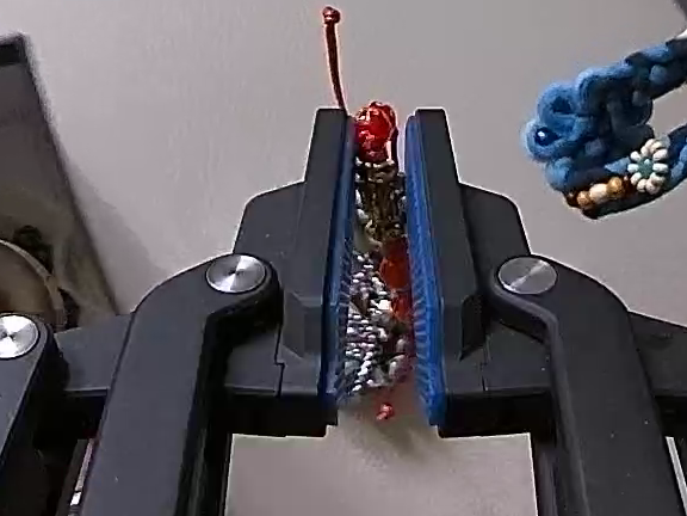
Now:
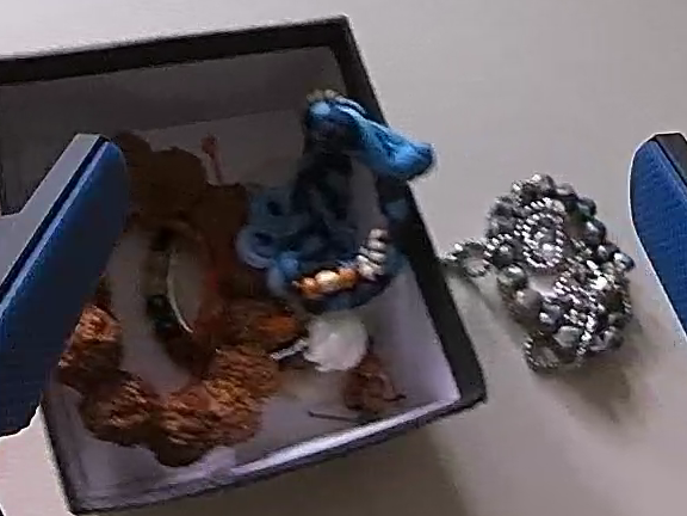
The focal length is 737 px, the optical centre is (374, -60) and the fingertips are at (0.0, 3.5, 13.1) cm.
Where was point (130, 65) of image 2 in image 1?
out of view
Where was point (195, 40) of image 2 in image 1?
out of view
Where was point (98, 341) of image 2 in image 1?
out of view
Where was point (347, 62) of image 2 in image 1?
[32, 80]
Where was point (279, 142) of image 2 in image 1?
[14, 161]
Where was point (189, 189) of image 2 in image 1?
out of view
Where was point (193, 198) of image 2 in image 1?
out of view
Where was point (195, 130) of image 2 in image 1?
out of view
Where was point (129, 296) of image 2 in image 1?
out of view
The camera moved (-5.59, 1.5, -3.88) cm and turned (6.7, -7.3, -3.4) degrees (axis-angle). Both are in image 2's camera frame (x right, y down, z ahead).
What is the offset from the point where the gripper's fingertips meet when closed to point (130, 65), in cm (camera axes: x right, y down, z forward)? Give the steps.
Match in image 1: out of view, so can't triangulate
Depth by eye ≈ 18.3 cm
Right of the camera ≈ -6.4 cm
Down from the camera ≈ 3.2 cm
Offset = (right, down, depth) − fingertips = (-6.4, 3.2, 18.3) − (0.0, 3.5, 13.1) = (-6.4, -0.3, 5.2) cm
Between the fingers? no
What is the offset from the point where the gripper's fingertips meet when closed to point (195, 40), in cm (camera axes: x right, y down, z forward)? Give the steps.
Match in image 1: out of view, so can't triangulate
Depth by eye ≈ 18.7 cm
Right of the camera ≈ -4.7 cm
Down from the camera ≈ 2.6 cm
Offset = (right, down, depth) − fingertips = (-4.7, 2.6, 18.7) − (0.0, 3.5, 13.1) = (-4.7, -0.9, 5.6) cm
Between the fingers? no
